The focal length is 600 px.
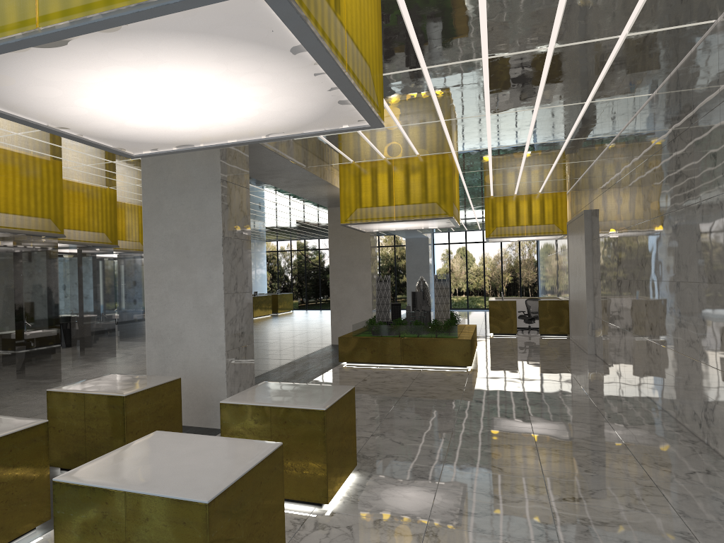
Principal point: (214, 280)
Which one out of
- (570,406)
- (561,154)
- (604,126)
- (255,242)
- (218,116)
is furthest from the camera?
(255,242)

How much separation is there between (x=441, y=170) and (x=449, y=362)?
5.26 meters

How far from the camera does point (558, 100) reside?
11.5 m

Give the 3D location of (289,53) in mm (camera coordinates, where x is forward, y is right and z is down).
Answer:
(4168, 518, -1570)

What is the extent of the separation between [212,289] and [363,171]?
8575 millimetres

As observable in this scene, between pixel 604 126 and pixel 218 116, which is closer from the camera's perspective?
pixel 218 116

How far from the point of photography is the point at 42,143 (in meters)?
14.1

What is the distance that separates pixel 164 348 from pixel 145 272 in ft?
4.72

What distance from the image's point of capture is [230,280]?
35.5ft

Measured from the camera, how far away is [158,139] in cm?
659

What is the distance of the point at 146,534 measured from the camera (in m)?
4.13

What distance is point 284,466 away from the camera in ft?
22.5

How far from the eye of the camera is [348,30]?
4.75 m

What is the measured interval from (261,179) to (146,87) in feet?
39.7

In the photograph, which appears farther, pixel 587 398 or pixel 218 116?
pixel 587 398

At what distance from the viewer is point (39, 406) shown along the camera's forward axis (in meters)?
12.9

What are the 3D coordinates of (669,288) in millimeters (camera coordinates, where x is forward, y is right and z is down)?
(10676, 8029, 131)

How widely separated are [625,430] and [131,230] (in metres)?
18.8

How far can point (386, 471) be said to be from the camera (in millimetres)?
8019

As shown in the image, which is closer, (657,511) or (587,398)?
(657,511)

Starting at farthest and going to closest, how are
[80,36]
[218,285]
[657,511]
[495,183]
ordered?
[495,183] > [218,285] > [657,511] > [80,36]

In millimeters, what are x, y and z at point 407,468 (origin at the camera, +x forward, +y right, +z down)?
(8146, 2585, 2534)

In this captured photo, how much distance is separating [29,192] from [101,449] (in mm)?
8938
